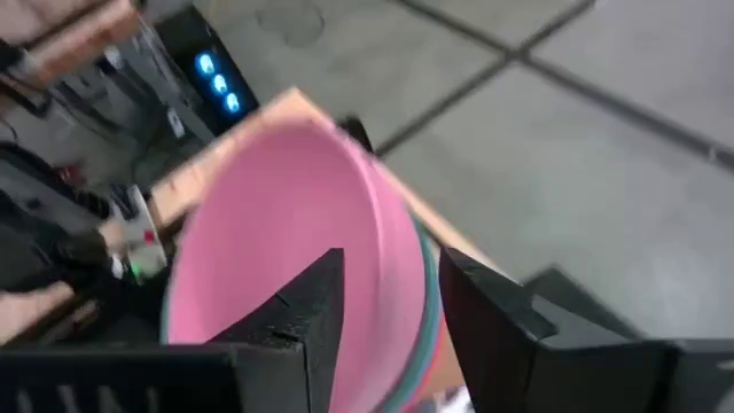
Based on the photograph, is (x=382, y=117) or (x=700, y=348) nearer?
(x=700, y=348)

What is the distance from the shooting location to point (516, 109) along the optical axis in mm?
1404

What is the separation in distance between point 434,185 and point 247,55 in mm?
1533

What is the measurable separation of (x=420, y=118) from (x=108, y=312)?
1284 mm

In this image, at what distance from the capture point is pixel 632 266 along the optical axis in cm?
102.2

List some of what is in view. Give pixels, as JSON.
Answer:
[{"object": "bowl", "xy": [275, 218]}]

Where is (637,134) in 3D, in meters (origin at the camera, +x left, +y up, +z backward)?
(-0.894, 0.231, -1.207)

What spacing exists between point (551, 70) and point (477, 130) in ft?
1.286

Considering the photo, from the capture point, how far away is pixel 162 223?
58.5cm

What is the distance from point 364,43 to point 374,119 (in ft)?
1.818

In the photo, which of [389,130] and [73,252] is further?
[389,130]

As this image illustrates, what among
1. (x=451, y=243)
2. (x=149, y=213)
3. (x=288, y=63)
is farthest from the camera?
(x=288, y=63)

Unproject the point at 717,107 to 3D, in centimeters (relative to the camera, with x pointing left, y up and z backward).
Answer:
(-112.9, 31.3, -117.9)

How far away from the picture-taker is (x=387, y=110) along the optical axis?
1.621 m

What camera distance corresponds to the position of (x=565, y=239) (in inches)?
43.76

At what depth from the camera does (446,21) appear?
1.796m

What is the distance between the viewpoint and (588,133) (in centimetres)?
126.2

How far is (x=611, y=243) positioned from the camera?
3.499 feet
